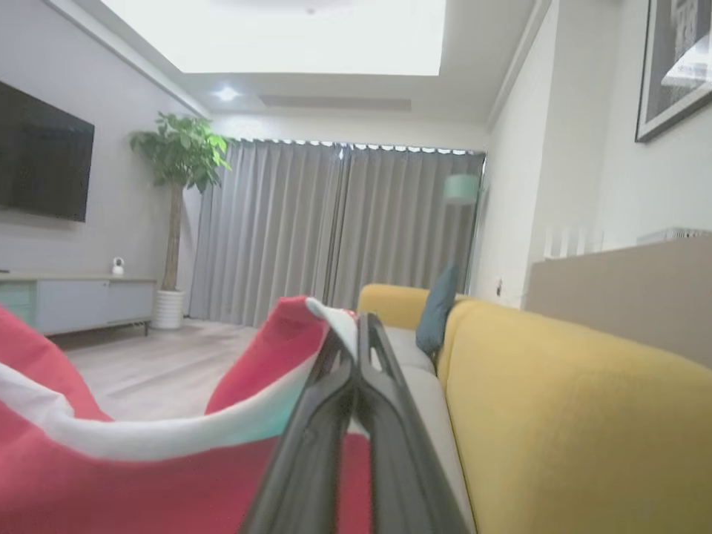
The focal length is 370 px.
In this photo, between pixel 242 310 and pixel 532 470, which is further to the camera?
pixel 242 310

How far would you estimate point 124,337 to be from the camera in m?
2.91

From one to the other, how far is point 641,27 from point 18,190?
3.34 meters

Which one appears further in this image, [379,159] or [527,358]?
[379,159]

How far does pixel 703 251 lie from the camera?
65.3 cm

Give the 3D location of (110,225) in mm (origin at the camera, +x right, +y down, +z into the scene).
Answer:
(-2001, -335, 2963)

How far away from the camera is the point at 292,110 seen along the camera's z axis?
409.0cm

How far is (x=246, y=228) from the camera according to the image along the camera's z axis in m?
4.11

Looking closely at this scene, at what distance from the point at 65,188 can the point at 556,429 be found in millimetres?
3132

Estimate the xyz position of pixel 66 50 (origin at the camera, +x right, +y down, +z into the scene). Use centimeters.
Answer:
(-199.2, -149.6, 252.5)

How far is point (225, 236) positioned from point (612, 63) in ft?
11.95

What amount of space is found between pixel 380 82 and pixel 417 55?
579mm

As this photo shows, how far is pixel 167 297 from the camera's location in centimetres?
334.2

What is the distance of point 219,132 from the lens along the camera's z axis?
4.23 meters

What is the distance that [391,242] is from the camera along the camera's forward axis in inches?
152.90

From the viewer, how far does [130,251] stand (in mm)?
3186

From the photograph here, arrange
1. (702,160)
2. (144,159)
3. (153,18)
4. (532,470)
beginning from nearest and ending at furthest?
(532,470)
(702,160)
(153,18)
(144,159)

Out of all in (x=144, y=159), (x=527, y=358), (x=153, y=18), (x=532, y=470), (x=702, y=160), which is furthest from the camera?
(x=144, y=159)

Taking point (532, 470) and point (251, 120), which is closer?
point (532, 470)

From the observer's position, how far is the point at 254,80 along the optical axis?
351.7 centimetres

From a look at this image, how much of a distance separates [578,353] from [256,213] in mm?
3897

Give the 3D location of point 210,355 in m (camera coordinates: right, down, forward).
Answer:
(-1.090, 0.663, 2.677)

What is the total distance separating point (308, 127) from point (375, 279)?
179.6cm
